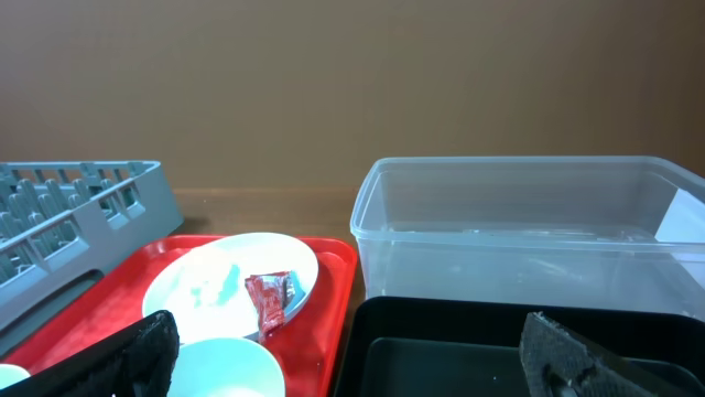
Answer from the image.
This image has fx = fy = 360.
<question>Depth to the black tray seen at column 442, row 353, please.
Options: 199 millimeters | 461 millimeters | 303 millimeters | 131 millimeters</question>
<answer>303 millimeters</answer>
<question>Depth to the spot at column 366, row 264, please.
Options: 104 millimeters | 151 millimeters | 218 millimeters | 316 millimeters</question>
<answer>316 millimeters</answer>
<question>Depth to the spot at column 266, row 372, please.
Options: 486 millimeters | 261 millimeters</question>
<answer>261 millimeters</answer>
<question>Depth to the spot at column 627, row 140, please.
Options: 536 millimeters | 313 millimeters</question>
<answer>536 millimeters</answer>
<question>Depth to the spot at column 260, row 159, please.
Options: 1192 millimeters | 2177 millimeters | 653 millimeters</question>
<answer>653 millimeters</answer>
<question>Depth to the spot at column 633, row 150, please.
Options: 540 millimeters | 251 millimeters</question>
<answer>540 millimeters</answer>
